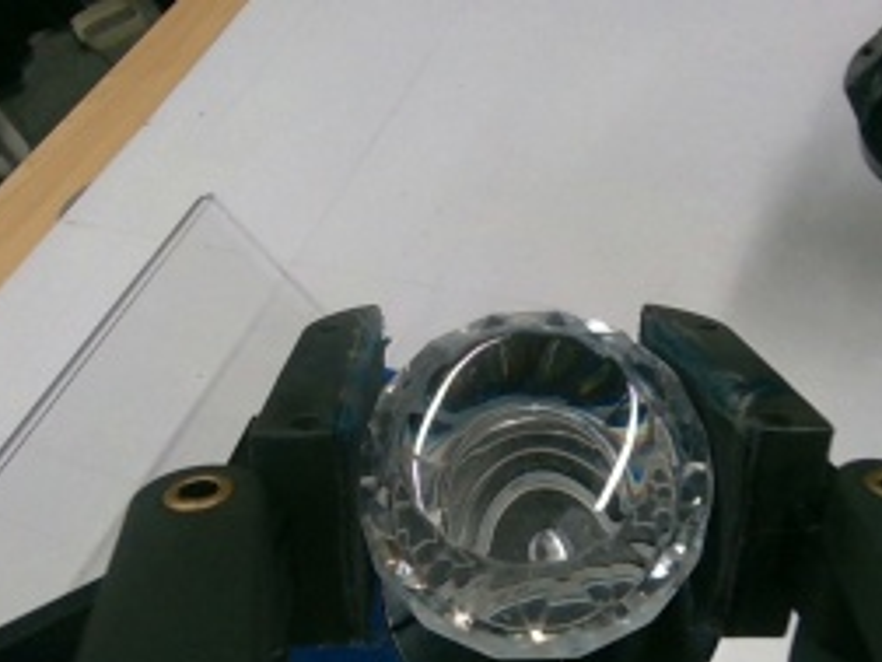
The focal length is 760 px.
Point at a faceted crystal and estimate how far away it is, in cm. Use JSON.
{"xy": [537, 492], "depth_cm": 9.9}
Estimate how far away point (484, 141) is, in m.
0.364
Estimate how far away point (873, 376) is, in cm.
25.8
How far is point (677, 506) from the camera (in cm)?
9.0
